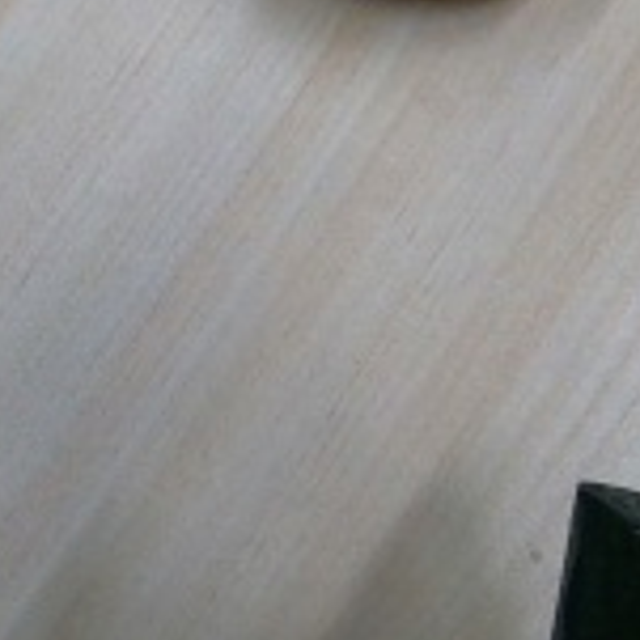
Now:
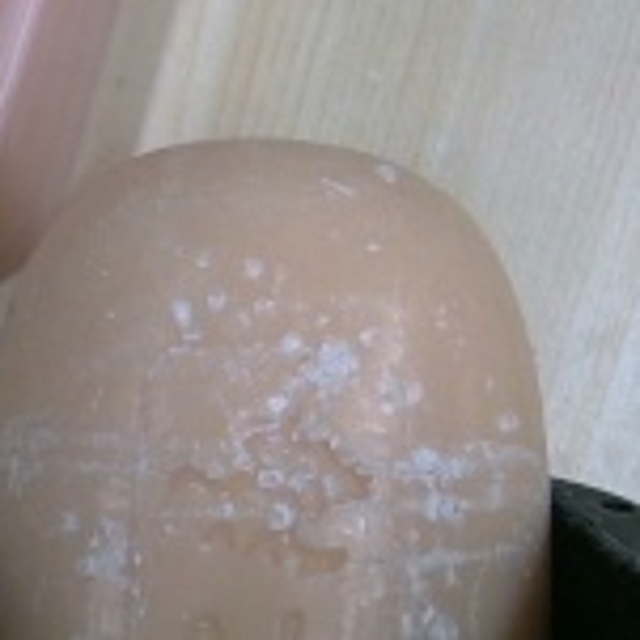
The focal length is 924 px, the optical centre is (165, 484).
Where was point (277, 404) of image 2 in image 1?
out of view
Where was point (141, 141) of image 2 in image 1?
out of view
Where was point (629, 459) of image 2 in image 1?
out of view
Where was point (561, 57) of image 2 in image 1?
out of view
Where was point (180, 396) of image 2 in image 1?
out of view
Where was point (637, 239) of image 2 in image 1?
out of view
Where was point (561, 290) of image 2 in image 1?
out of view
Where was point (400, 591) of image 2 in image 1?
out of view
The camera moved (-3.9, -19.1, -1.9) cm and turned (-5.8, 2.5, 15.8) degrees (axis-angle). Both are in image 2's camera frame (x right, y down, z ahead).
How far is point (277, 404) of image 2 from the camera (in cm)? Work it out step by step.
Match in image 1: out of view, so can't triangulate
Depth by eye ≈ 7.6 cm
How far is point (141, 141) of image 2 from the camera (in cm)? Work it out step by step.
Match in image 1: out of view, so can't triangulate
Depth by eye ≈ 15.4 cm
